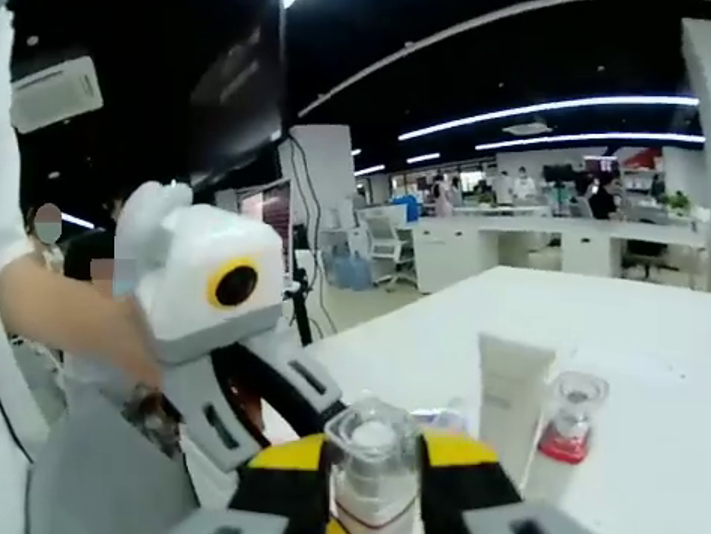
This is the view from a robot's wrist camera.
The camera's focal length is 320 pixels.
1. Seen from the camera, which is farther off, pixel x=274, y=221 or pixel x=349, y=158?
pixel x=349, y=158
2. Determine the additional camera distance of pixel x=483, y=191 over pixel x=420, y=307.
4.20 meters
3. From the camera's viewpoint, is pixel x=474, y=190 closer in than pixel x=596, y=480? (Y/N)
N
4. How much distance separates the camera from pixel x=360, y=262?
3.77 meters
